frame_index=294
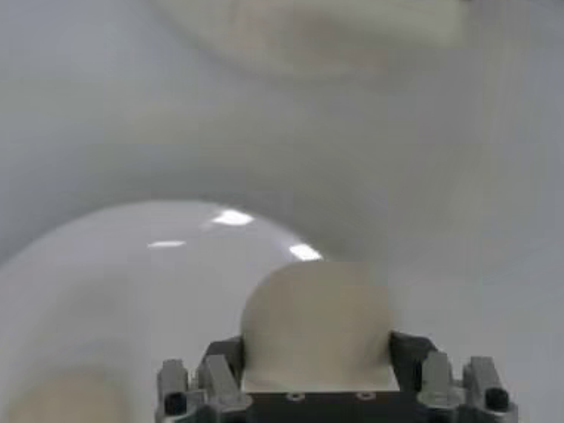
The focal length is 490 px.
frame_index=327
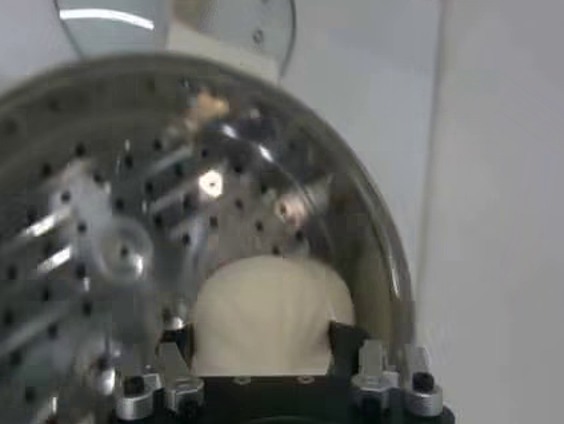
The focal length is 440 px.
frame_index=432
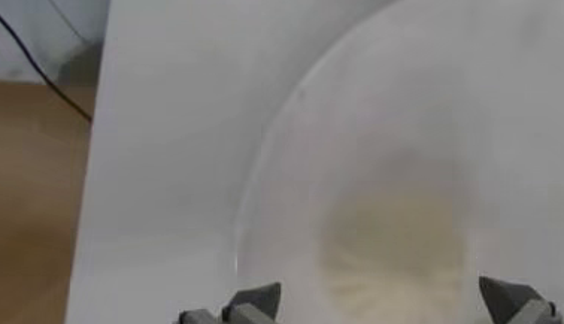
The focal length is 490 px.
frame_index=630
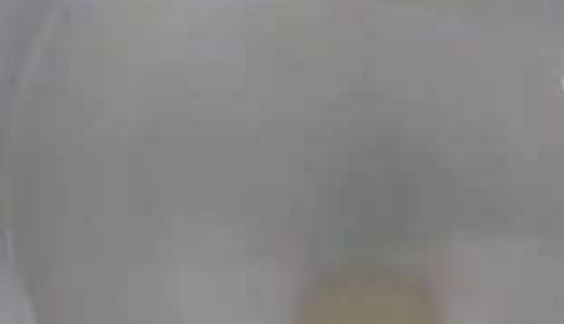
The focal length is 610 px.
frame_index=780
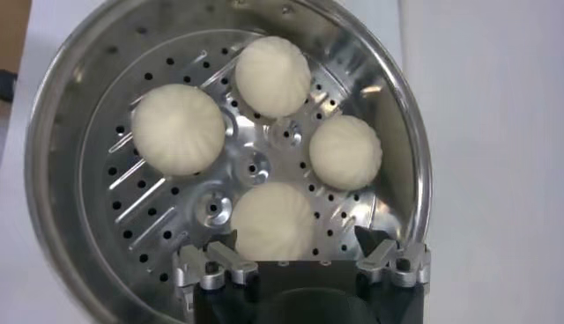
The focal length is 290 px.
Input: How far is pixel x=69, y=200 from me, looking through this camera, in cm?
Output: Approximately 20.1 cm
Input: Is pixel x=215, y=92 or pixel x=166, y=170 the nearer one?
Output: Pixel x=166, y=170
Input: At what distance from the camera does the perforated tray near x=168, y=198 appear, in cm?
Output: Approximately 24.9 cm
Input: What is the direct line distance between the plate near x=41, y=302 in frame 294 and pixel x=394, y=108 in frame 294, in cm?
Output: Approximately 30.0 cm
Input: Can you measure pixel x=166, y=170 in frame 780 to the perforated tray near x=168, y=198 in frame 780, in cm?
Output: Approximately 3.0 cm
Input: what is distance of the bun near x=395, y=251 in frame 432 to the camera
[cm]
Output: Approximately 27.0 cm
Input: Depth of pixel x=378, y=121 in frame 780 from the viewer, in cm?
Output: Approximately 29.7 cm
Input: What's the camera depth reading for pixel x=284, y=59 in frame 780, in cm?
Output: Approximately 24.8 cm
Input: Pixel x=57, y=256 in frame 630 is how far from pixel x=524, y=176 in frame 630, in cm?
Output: Approximately 23.7 cm
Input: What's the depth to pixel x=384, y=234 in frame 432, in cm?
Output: Approximately 26.9 cm
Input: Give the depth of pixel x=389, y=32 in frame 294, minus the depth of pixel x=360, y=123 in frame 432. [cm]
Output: -6.9 cm
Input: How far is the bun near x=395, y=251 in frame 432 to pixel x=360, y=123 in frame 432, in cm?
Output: Approximately 7.5 cm
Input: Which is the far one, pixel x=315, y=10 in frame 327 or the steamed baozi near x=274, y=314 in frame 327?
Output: Pixel x=315, y=10 in frame 327
